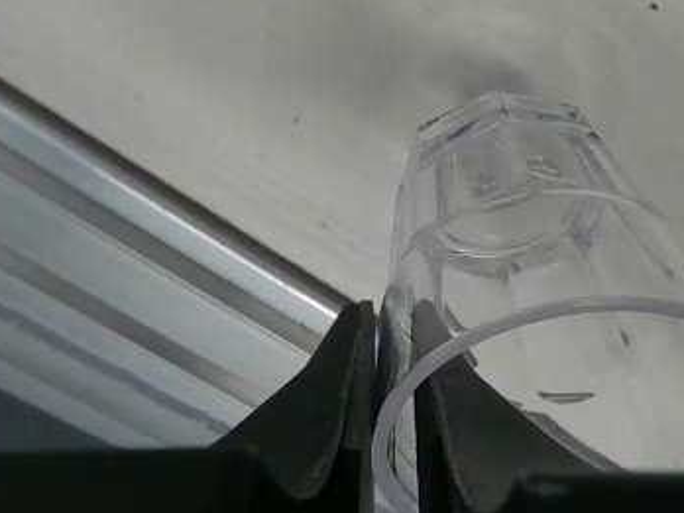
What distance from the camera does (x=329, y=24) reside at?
177mm

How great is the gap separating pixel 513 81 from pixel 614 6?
0.028 m

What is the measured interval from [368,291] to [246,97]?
6.5 cm

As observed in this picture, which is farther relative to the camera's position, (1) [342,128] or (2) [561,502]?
(1) [342,128]

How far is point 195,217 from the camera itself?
20.9cm

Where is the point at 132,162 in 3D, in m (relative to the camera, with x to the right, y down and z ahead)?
(-0.053, -0.024, 0.202)

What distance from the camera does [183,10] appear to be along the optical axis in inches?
6.99

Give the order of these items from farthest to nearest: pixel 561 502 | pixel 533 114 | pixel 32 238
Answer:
pixel 32 238 > pixel 533 114 > pixel 561 502

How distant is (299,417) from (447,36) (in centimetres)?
11.2

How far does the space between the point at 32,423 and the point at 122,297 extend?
0.208 feet

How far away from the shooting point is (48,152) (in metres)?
0.199

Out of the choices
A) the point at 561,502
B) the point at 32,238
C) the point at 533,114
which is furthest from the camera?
the point at 32,238

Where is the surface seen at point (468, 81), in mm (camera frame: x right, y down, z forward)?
(31, -42, 182)

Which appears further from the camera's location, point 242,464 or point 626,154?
point 626,154

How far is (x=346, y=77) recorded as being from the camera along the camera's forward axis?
0.184m

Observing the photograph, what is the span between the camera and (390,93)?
0.607 feet

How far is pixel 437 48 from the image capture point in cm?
17.8

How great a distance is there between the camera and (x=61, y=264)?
0.718 feet

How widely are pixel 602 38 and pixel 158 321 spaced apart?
143 mm

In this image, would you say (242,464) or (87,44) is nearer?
(242,464)

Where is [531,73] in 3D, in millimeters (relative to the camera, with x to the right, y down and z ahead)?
(45, -44, 179)

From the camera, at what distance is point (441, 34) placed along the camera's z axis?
0.576 feet

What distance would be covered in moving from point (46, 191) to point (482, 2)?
0.121m
